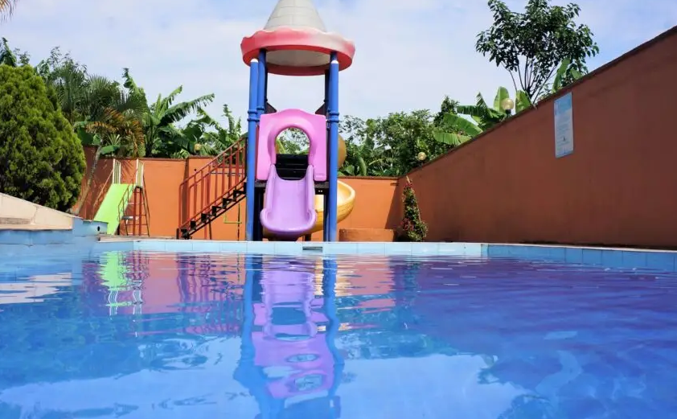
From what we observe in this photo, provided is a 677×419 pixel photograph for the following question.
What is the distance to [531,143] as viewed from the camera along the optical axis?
11.4 meters

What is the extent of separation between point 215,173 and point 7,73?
5488mm

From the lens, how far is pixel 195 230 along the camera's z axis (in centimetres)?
1477

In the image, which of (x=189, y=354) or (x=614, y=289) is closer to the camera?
(x=189, y=354)

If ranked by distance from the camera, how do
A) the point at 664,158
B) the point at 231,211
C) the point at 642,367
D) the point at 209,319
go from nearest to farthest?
the point at 642,367 → the point at 209,319 → the point at 664,158 → the point at 231,211

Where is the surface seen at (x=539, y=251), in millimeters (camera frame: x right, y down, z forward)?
(2832, 588, 8489)

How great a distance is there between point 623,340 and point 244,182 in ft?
41.5

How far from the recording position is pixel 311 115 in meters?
13.3

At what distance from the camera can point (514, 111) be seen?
2019 centimetres

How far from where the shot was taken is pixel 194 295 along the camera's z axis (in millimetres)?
3750

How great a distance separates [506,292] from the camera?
4137 mm

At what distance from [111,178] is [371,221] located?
7.70m

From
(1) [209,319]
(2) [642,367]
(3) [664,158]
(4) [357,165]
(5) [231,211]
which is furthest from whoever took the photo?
(4) [357,165]

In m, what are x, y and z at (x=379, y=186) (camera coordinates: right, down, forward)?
(1.29, -0.71, 19.24)

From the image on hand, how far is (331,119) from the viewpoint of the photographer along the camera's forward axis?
13317mm

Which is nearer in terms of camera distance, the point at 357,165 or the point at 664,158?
the point at 664,158

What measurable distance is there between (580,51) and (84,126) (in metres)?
17.9

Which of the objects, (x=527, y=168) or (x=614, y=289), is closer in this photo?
(x=614, y=289)

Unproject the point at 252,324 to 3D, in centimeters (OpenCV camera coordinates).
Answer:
(-38, 51, 269)

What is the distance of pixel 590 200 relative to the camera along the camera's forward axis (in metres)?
9.07

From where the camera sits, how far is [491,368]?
1935mm

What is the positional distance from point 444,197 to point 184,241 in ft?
27.3

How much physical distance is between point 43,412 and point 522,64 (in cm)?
2411
